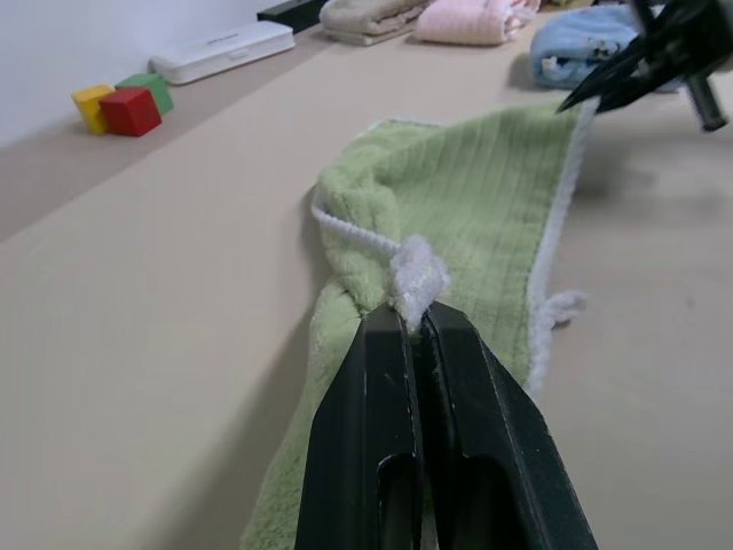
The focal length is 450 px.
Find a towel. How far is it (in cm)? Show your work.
Position in the image: (451, 22)
Edges: (417, 22), (526, 22)
Size in pixels = 526 - 417 = 109 px
Physical size ≈ 15.3 cm
Distance from the camera = focal length × physical size / size in pixels = 450 × 15.3 / 109 = 63.2 cm
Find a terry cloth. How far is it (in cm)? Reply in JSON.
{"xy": [578, 39], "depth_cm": 45.8}
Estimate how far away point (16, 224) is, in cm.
37.3
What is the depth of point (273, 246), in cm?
30.0
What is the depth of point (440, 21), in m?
0.613
